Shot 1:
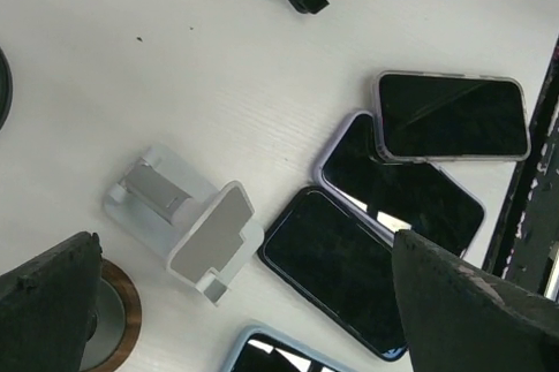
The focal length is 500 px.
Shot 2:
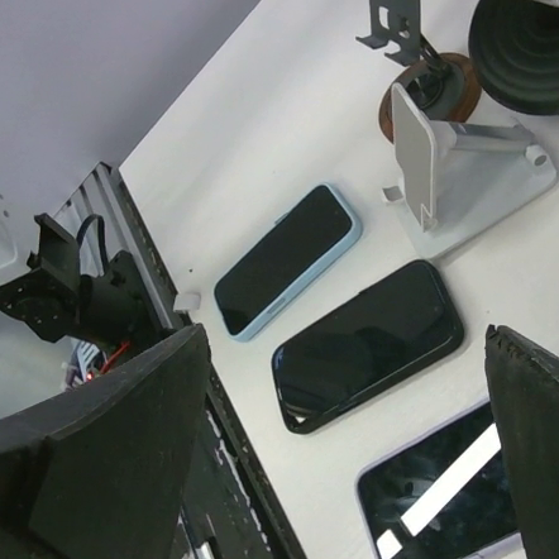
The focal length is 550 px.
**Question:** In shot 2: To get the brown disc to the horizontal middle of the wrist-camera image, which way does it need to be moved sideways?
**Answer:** left

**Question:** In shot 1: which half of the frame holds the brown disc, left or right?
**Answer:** left

